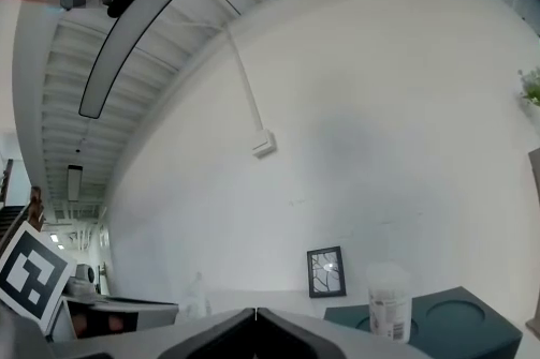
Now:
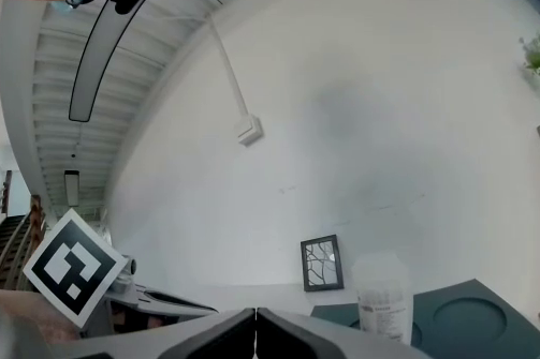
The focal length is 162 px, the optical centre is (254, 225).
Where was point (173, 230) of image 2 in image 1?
[178, 234]
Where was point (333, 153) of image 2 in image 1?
[341, 172]
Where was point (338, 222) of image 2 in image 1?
[342, 235]
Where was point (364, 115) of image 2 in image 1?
[371, 138]
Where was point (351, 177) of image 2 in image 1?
[356, 194]
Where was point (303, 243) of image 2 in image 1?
[309, 253]
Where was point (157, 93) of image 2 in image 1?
[168, 97]
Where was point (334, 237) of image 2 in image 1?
[338, 248]
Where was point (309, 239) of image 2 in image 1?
[315, 249]
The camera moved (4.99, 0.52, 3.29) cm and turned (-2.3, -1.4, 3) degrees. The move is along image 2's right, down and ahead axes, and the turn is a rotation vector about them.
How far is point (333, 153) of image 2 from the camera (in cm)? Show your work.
Match in image 1: (341, 172)
Lens distortion: too large to triangulate
Depth by eye ≈ 41.8 cm
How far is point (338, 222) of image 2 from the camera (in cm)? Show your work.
Match in image 1: (342, 235)
Lens distortion: too large to triangulate
Depth by eye ≈ 43.2 cm
